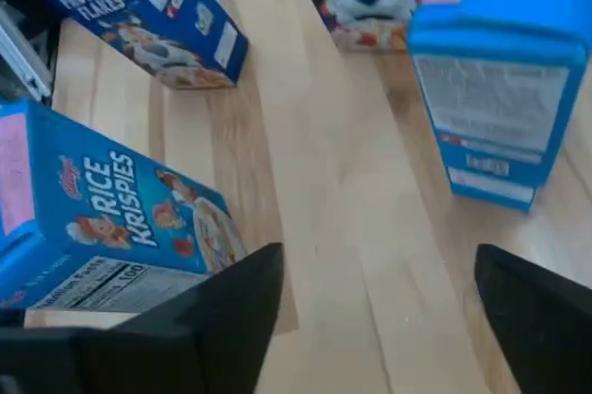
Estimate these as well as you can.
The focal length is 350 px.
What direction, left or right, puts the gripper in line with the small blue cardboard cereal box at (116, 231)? left
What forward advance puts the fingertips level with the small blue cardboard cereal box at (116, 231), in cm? 3.2
